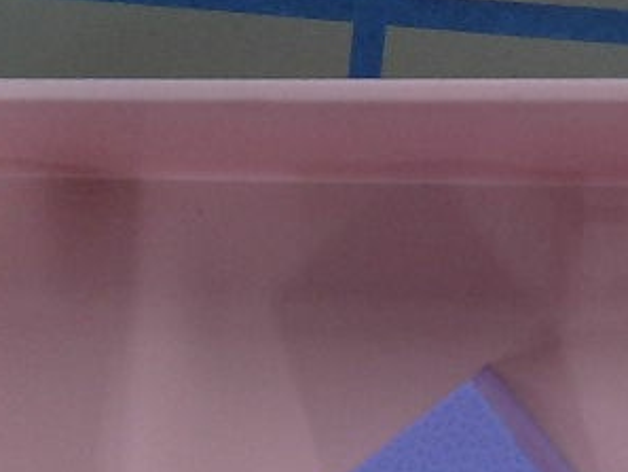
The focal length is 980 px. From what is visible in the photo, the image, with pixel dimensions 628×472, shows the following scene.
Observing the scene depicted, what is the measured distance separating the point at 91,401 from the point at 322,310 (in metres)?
0.078

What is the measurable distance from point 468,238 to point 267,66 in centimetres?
8.1

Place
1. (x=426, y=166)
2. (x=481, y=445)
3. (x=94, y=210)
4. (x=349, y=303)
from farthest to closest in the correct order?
(x=94, y=210) → (x=349, y=303) → (x=426, y=166) → (x=481, y=445)

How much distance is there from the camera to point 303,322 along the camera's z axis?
0.295 m

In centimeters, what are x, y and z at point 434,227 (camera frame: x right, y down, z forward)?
(3.5, -0.3, 28.6)

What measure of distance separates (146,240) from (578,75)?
13.9 cm

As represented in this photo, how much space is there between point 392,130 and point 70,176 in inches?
5.17

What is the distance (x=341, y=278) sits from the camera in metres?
0.293

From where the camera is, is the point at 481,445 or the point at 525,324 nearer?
the point at 481,445

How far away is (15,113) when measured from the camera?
225 millimetres

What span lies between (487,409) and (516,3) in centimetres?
12.8

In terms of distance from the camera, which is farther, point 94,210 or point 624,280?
point 94,210

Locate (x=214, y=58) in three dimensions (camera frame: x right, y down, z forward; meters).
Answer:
(-0.030, -0.054, 0.309)

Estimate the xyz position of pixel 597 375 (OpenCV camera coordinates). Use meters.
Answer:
(0.082, 0.040, 0.273)

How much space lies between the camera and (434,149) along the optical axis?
0.795 ft

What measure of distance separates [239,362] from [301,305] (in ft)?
0.085

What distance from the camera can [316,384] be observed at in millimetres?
294

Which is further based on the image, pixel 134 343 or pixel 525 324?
pixel 134 343

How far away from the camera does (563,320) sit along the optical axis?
0.276 meters

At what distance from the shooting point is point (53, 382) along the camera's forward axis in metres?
0.314

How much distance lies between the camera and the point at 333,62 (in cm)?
30.0

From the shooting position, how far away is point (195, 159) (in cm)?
27.9

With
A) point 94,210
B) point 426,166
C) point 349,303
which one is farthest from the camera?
point 94,210
